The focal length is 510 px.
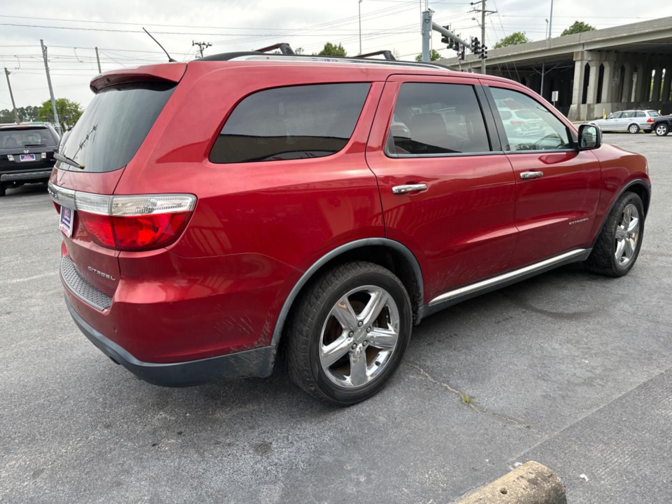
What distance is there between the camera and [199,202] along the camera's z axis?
6.88 feet

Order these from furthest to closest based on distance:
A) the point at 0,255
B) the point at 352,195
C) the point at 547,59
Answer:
the point at 547,59 > the point at 0,255 > the point at 352,195

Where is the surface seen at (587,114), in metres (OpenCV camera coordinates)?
(23.37, -12.83, 47.00)

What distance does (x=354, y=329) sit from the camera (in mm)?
2670

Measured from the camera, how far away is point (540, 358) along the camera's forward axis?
3.24 metres

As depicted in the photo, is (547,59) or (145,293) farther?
(547,59)

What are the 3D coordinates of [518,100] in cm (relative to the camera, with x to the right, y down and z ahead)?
(135, -112, 374)

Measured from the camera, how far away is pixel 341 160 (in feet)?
8.38

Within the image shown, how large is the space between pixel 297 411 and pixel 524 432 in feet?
3.84

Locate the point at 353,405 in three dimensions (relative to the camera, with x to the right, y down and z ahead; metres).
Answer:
(0.09, 0.85, 2.78)

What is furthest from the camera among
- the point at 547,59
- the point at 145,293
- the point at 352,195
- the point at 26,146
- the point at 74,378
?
the point at 547,59

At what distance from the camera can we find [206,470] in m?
2.32

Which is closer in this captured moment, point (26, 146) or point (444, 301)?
point (444, 301)

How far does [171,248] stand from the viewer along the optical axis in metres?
2.07

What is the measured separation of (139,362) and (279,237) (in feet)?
2.71

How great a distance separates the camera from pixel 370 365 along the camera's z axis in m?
2.85

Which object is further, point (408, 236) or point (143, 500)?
point (408, 236)

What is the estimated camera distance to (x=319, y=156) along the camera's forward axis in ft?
8.20

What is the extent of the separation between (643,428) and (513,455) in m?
0.72

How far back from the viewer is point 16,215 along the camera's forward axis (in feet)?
30.7

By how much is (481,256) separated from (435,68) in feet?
4.16

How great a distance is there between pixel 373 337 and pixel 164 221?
1.29 meters

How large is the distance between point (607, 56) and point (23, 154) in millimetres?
50547
